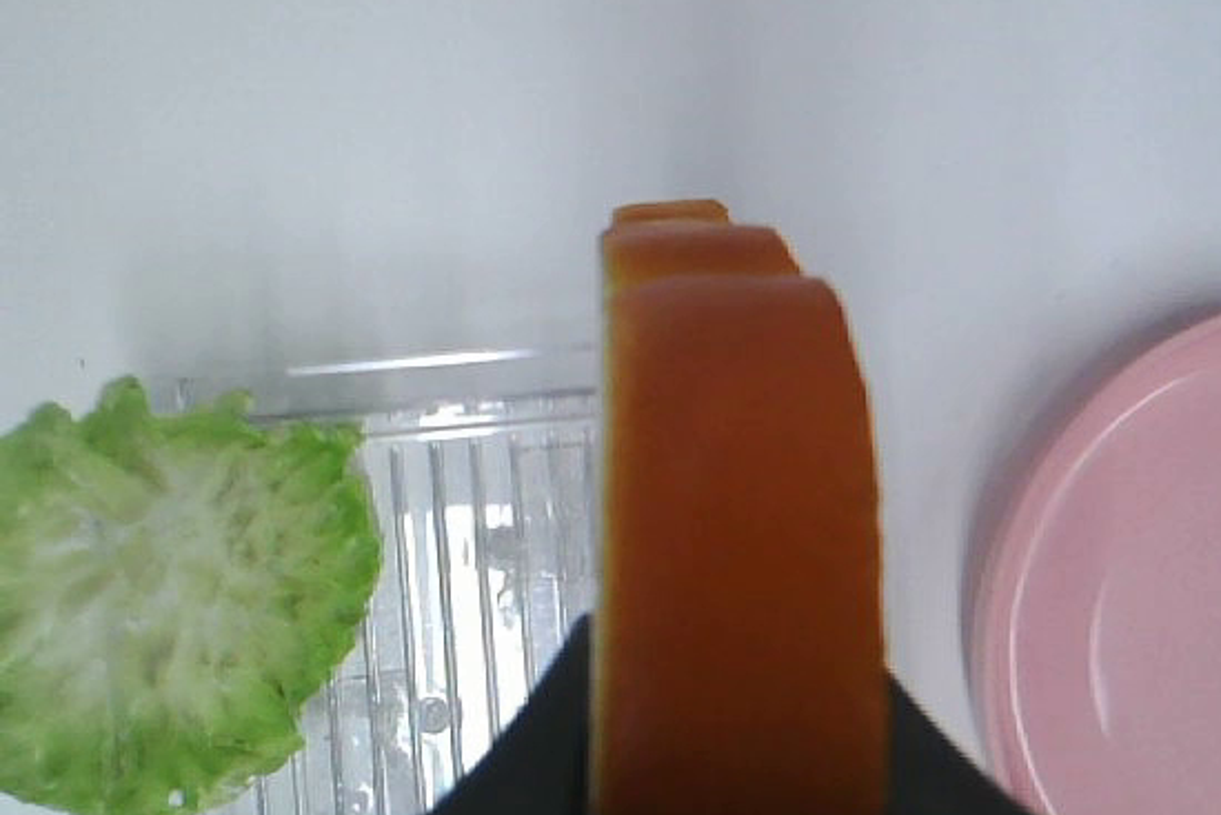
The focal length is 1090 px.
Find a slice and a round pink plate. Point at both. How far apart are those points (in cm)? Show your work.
Slice: at (738, 669), depth ≈ 7.1 cm
Round pink plate: at (1195, 676), depth ≈ 32.8 cm
Difference across the image ≈ 15.7 cm
Depth difference = 32.8 − 7.1 = 25.7 cm
Total distance = √(difference across the image² + depth difference²) = √(15.7² + 25.7²) = 30.1 cm
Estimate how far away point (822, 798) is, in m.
0.073
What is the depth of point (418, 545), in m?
0.313
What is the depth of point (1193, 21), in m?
0.337
